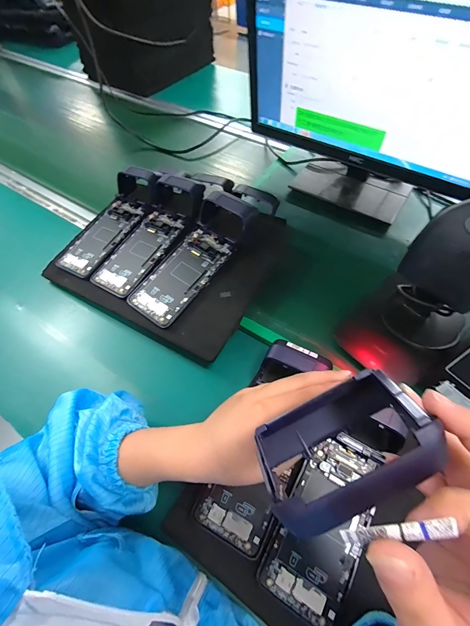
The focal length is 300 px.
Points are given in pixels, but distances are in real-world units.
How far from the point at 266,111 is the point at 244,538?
2.150 ft

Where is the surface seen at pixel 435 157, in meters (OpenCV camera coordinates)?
(0.299, -0.232, 0.448)

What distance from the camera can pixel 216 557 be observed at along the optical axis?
326 mm

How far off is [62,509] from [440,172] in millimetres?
624

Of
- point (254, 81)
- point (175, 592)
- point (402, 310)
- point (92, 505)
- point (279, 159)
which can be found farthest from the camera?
point (279, 159)

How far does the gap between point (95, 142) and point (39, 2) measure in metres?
0.43

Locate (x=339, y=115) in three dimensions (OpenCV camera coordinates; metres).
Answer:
(0.174, -0.329, 0.500)

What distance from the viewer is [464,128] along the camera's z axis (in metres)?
0.40

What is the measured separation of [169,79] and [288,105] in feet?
2.01

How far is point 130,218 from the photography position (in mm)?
512

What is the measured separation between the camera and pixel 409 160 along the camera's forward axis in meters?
0.47

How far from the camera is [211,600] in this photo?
0.23 meters

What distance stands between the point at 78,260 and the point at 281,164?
0.46m

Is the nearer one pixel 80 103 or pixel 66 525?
pixel 66 525

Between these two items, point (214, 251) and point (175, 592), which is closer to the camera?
point (175, 592)

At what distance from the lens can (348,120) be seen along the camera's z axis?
49.6 cm

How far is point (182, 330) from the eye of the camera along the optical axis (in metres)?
0.41

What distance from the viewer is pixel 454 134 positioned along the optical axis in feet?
1.36

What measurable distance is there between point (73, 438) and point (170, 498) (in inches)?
5.27

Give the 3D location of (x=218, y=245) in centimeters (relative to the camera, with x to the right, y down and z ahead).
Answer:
(-2.4, -10.2, 45.5)

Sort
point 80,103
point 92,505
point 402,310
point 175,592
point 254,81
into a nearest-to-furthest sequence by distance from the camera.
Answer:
1. point 175,592
2. point 92,505
3. point 402,310
4. point 254,81
5. point 80,103

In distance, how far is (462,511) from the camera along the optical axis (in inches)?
4.09

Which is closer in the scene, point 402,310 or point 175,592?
point 175,592
